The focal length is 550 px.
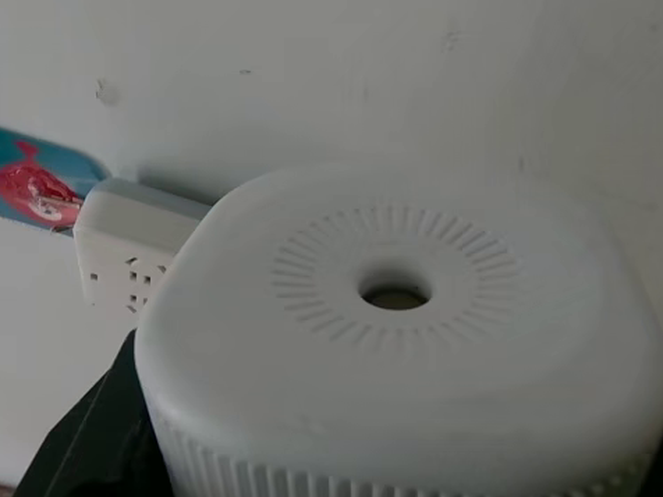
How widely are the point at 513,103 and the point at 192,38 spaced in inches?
4.07

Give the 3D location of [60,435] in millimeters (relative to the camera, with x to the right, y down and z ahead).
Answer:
(-31, 22, 62)

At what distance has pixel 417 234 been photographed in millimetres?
73

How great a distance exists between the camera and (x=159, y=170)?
224 millimetres

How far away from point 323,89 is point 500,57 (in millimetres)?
56

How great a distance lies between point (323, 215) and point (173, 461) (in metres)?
0.04

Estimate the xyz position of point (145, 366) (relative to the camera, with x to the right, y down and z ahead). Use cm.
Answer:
(-2.1, 1.3, 6.0)

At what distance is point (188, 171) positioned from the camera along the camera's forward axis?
222 mm

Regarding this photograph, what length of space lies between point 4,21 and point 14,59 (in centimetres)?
1.5

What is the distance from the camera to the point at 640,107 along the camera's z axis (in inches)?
6.32

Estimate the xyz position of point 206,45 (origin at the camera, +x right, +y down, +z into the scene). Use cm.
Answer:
(-4.0, -6.6, 17.6)

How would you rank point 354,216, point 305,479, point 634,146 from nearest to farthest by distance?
point 305,479
point 354,216
point 634,146

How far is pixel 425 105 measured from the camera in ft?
0.57

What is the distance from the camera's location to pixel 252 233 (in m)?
0.07

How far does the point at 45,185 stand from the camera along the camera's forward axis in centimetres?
24.0

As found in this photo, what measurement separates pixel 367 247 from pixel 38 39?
170 mm

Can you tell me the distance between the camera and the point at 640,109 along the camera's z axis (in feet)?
0.53

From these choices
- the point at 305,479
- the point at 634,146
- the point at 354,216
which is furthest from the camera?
the point at 634,146

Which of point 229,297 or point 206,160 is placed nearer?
point 229,297

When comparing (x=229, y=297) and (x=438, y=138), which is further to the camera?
(x=438, y=138)

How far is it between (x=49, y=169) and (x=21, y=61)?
0.171 feet

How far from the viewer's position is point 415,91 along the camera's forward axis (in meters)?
0.17

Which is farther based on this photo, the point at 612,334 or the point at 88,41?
the point at 88,41
